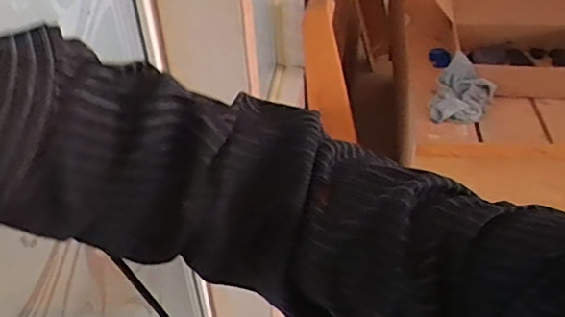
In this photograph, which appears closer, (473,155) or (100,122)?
(100,122)

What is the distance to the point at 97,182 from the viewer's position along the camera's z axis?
26.3 centimetres

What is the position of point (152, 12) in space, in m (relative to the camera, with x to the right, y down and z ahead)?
(-0.153, -0.172, 0.674)

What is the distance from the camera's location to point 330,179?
1.008 ft

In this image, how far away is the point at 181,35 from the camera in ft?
2.248

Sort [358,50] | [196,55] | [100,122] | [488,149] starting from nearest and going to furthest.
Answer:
[100,122] → [196,55] → [488,149] → [358,50]

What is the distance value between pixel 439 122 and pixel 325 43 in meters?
0.324

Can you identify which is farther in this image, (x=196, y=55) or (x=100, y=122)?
(x=196, y=55)

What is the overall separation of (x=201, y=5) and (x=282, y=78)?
2.618ft

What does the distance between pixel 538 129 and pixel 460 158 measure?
0.578ft

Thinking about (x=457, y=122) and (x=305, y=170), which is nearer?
(x=305, y=170)

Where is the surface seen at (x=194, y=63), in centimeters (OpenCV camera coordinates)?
(-10.7, -11.5, 70.0)

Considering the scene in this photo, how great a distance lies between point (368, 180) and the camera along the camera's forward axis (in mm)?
308

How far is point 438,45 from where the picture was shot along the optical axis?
175.3cm

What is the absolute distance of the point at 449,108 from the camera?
132.0cm

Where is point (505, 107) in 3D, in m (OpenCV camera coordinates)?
(0.513, -0.118, 1.318)

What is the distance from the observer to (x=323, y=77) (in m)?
1.427

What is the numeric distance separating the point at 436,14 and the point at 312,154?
1.433 meters

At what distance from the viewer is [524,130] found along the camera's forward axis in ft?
4.126

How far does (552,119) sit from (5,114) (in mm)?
1252

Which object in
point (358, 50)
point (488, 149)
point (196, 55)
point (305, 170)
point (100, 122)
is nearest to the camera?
point (100, 122)

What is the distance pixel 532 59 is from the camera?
4.837 ft

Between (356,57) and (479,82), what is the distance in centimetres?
147.6
